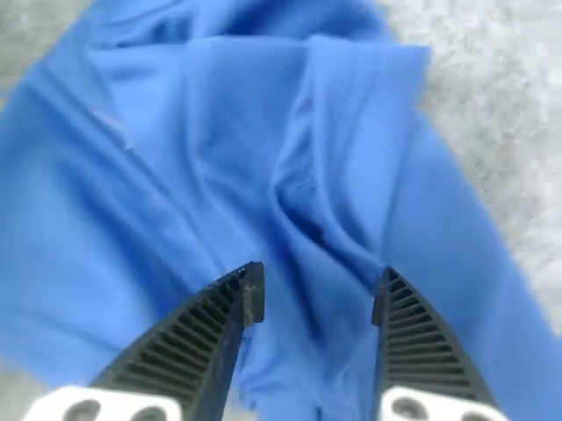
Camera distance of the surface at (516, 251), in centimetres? approx. 16.7 cm
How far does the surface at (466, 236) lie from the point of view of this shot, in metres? approx. 0.147 m
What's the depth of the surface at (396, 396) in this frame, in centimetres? approx. 7.4 cm
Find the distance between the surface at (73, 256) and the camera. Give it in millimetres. approx. 134 mm
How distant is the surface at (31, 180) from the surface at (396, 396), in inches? approx. 4.9 in
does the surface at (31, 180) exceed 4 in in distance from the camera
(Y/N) Y
